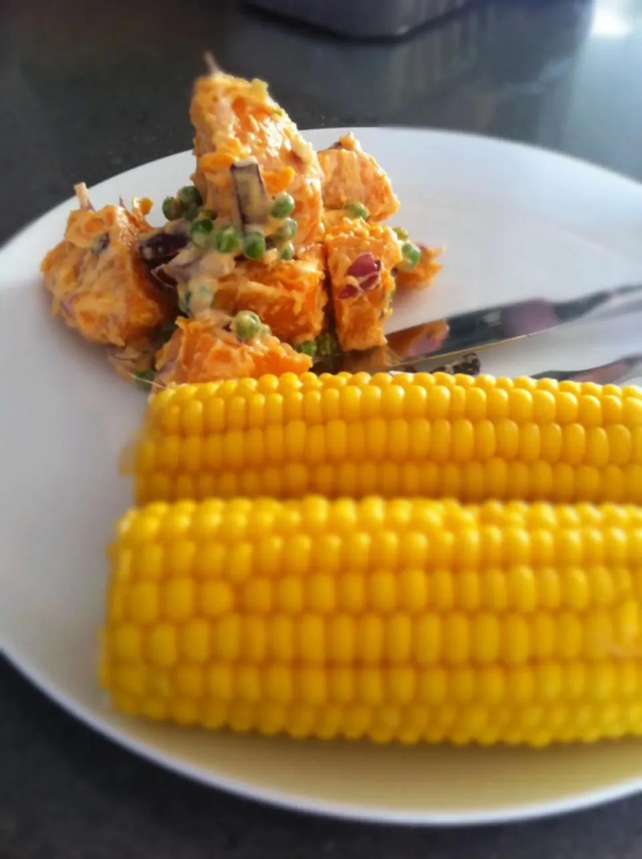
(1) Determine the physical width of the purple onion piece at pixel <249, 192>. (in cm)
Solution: Around 0.9 centimetres
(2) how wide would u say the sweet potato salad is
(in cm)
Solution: Around 10.2 centimetres
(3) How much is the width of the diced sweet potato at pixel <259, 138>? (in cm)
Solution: Around 3.3 centimetres
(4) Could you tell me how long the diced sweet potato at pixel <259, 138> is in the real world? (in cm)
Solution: Around 5.7 centimetres
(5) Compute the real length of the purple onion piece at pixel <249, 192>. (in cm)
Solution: Around 1.7 centimetres
